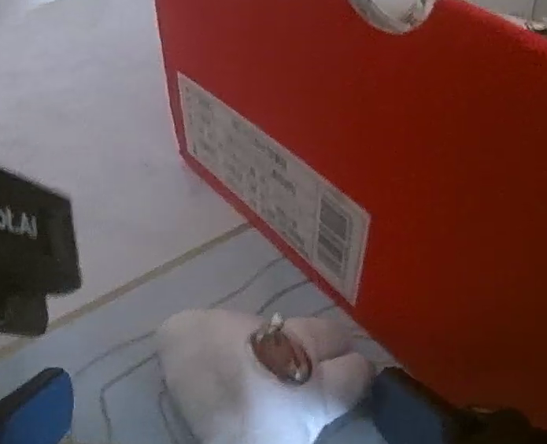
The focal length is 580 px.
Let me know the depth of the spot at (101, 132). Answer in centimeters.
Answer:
Approximately 24.1 cm.
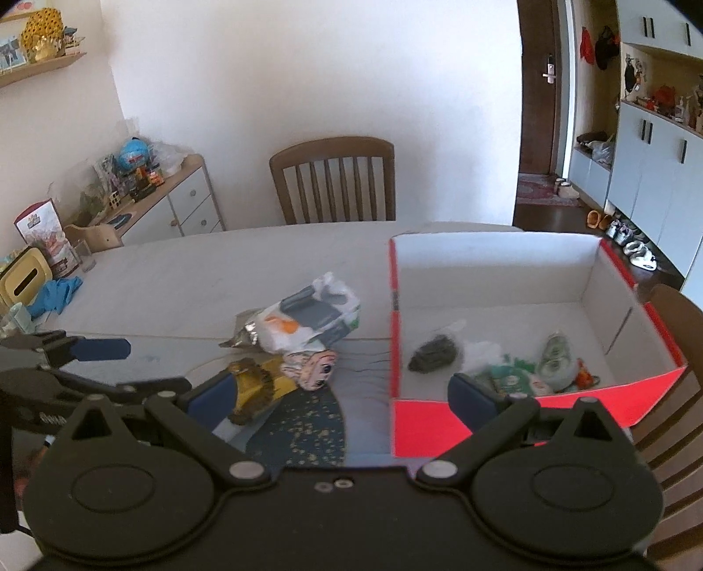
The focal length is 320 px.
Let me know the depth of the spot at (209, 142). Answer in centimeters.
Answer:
Approximately 105.4 cm.
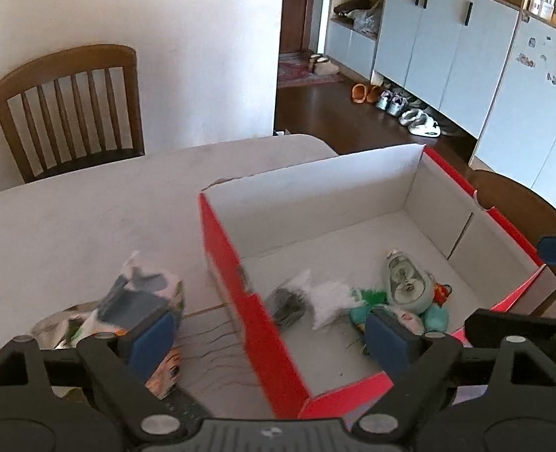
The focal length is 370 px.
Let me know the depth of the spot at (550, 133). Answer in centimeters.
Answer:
Approximately 141.0 cm.
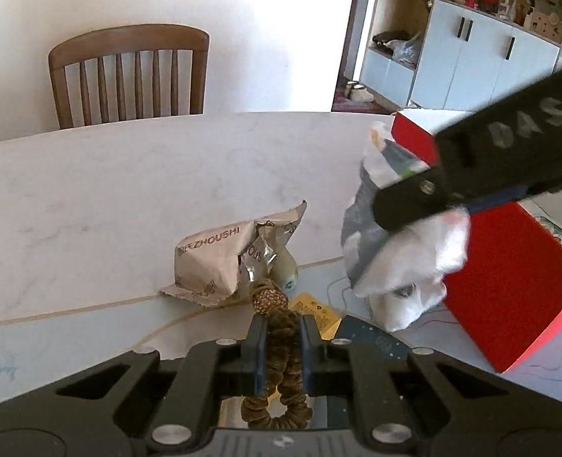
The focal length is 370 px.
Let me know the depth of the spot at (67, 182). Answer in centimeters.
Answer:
Approximately 35.2 cm.
